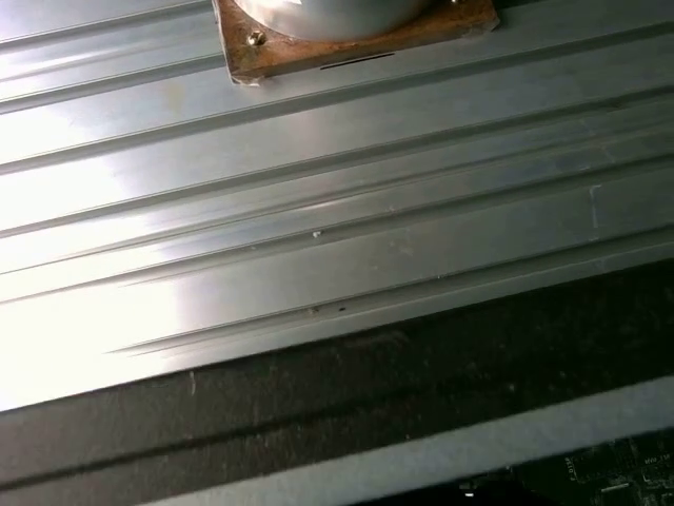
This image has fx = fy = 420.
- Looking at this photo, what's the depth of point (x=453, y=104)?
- 9.5in.
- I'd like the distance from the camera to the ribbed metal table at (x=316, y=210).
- 9.2in.
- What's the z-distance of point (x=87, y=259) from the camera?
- 9.0in.
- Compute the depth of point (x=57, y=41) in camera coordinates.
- 9.9in.
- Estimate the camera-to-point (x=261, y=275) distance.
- 9.0in.
